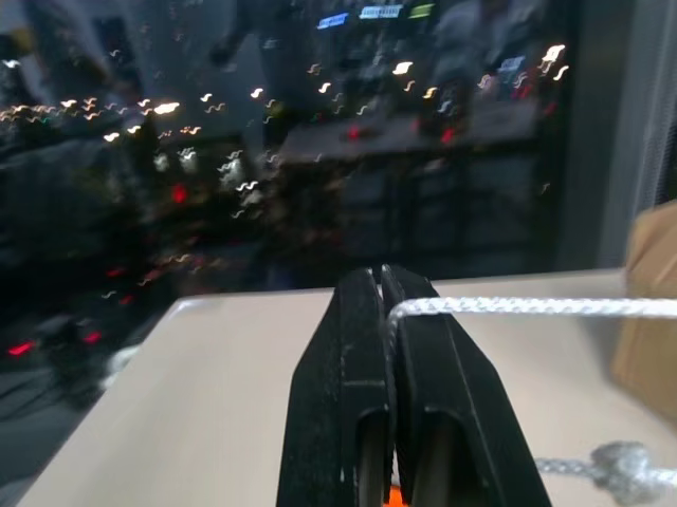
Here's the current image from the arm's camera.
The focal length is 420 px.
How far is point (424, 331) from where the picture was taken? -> 2.8 inches
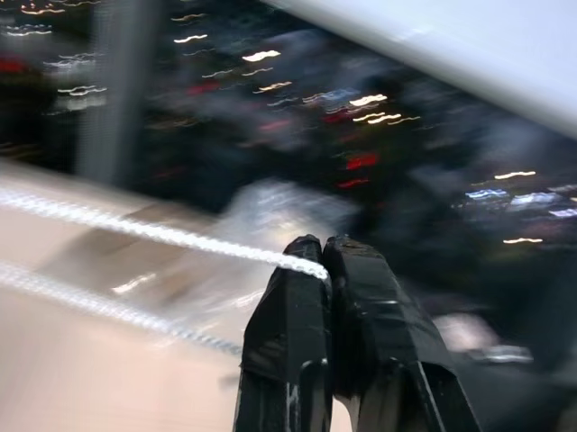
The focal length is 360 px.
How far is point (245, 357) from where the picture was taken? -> 2.3 inches
